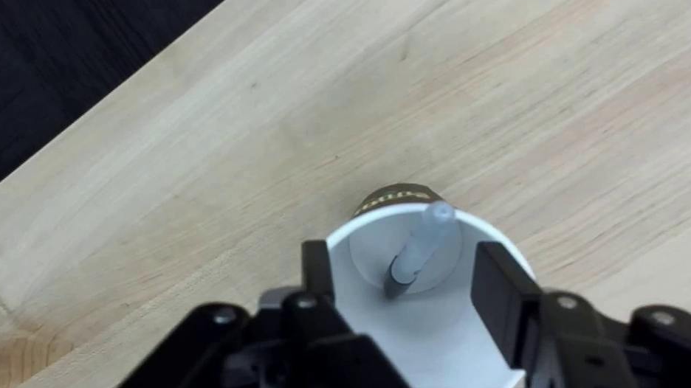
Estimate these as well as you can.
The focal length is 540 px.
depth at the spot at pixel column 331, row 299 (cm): 13.0
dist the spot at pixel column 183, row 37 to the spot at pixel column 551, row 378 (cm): 25.5
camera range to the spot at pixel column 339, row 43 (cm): 28.6
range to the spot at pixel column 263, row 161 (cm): 30.1
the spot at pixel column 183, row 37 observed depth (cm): 29.0
